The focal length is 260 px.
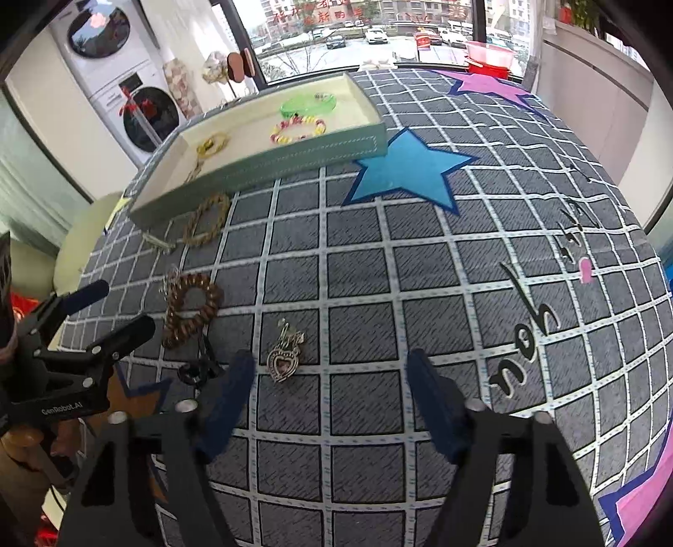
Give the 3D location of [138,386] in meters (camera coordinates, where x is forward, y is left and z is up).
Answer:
(0.154, 0.153, -0.080)

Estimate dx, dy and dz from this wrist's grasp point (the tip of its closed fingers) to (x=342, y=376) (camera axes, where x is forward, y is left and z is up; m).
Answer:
(0.003, -0.006, -0.011)

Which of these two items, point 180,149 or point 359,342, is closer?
point 359,342

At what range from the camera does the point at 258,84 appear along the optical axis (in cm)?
151.3

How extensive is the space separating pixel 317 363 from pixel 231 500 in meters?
0.104

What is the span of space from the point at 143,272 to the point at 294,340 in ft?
0.612

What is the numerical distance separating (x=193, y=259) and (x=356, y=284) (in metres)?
0.143

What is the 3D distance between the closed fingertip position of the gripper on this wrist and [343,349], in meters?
0.012

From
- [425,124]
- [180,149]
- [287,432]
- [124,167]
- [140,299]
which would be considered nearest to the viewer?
[287,432]

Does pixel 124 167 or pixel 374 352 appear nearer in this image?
pixel 374 352

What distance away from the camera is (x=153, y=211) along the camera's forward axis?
224 mm

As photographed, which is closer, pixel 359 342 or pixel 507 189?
pixel 359 342

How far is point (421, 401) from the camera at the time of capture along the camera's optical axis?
8.6cm

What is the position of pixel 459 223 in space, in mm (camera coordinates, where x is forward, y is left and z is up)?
(161, -91, 44)

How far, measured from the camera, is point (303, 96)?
0.998ft

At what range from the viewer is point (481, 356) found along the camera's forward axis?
0.390 ft

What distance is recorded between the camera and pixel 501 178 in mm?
173

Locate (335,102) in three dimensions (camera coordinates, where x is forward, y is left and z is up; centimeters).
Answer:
(27.5, -0.7, 24.1)

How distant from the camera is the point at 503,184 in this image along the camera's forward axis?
170 mm

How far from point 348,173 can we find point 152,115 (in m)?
1.744

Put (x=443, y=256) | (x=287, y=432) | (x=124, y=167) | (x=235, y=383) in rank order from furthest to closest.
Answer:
(x=124, y=167)
(x=443, y=256)
(x=287, y=432)
(x=235, y=383)

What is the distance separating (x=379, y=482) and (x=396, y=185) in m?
0.202

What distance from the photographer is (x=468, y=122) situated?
0.220 metres

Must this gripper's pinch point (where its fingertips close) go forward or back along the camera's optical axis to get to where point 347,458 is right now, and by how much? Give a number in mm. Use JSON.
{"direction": "back", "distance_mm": 19}

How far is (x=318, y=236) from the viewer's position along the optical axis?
0.591 ft

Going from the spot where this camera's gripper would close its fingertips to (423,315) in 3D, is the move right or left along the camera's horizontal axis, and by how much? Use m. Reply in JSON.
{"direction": "right", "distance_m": 0.051}

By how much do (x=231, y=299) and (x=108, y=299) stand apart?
0.185 meters
